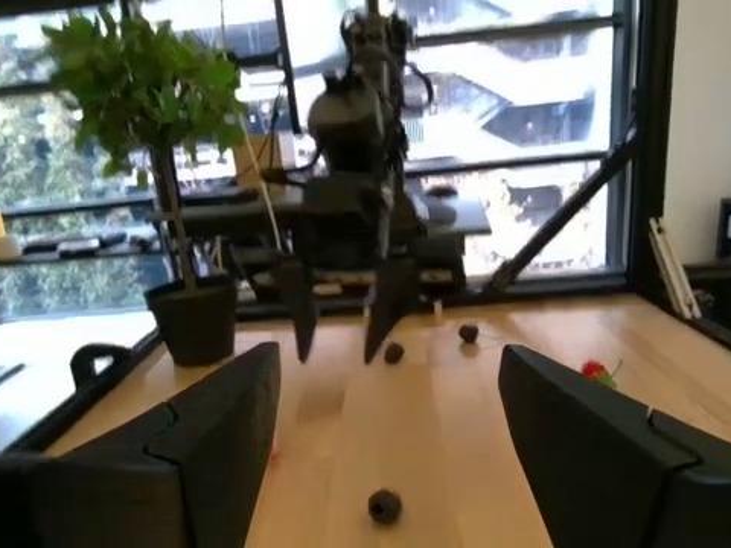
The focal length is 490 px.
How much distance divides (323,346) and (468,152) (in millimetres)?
2906

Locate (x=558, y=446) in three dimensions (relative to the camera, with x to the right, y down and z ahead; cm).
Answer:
(3.2, 2.9, 8.3)

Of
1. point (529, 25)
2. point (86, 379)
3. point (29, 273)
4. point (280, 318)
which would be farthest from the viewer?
point (29, 273)

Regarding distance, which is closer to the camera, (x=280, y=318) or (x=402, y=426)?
(x=402, y=426)

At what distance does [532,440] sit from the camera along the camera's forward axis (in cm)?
9.1

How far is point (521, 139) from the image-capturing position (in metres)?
3.29

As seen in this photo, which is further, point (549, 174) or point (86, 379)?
point (549, 174)

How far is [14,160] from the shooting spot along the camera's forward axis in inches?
131.01

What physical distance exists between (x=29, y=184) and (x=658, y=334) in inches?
154.53

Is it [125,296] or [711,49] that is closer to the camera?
[711,49]

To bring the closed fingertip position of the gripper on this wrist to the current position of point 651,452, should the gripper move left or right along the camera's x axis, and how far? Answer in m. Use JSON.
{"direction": "right", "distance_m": 0.029}

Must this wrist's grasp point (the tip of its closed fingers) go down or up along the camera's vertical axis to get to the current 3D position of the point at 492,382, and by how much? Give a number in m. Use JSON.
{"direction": "down", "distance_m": 0.095}

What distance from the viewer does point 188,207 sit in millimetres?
1177

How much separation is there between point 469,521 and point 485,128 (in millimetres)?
3234

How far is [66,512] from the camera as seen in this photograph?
0.04 metres

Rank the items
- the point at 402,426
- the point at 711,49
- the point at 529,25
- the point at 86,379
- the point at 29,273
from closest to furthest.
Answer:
1. the point at 402,426
2. the point at 86,379
3. the point at 711,49
4. the point at 529,25
5. the point at 29,273

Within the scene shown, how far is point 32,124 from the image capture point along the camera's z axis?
10.723 feet

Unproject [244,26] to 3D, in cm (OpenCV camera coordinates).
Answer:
(-75.2, -153.5, 303.3)

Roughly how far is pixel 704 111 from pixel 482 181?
50.21 inches

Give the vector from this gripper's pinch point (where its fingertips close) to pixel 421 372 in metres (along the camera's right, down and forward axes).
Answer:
(0.057, 0.092, 0.453)

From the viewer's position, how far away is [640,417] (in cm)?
7.1

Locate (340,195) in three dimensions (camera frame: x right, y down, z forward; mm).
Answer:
(-19, -59, 375)

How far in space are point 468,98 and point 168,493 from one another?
3.47 metres

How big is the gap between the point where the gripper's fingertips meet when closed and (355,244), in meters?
0.30

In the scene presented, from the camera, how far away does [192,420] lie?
0.07 m

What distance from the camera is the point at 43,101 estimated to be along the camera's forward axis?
127.34 inches

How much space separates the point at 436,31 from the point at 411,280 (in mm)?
3225
